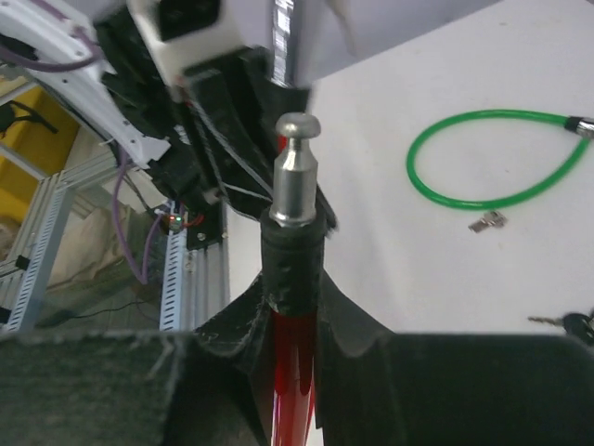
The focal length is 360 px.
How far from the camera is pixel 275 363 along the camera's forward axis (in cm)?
10.4

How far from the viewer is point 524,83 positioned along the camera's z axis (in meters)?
0.562

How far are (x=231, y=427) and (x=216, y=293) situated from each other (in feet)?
1.726

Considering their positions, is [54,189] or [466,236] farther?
[54,189]

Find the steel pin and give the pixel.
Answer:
[297,167]

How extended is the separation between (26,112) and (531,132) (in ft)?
10.371

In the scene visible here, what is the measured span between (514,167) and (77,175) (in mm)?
993

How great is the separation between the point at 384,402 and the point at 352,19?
85.3 cm

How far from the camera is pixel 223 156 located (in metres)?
0.245

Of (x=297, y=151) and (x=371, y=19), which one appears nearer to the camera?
(x=297, y=151)

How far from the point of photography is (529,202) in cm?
45.7

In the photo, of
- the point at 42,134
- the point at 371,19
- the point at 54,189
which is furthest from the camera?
the point at 42,134

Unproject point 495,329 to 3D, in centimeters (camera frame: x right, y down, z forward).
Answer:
(21.7, 11.4, 39.5)

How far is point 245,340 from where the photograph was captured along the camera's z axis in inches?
2.80

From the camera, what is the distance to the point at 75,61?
0.377 metres

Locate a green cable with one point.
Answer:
(414, 177)

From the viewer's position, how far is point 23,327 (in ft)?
2.306

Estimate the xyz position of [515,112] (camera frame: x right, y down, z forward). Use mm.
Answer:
(321, -166, 528)

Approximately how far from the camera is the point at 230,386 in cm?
5.2
